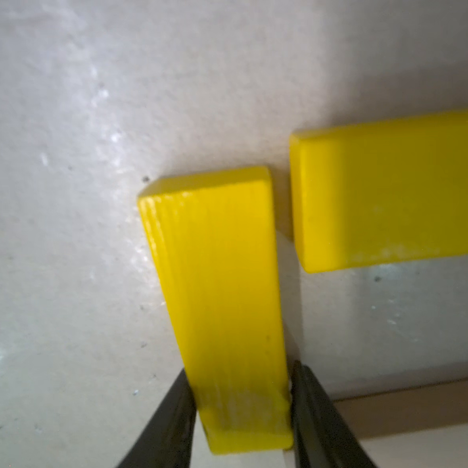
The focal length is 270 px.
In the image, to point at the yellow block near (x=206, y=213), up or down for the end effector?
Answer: up
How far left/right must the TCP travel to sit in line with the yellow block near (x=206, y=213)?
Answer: 1.0 centimetres to the left
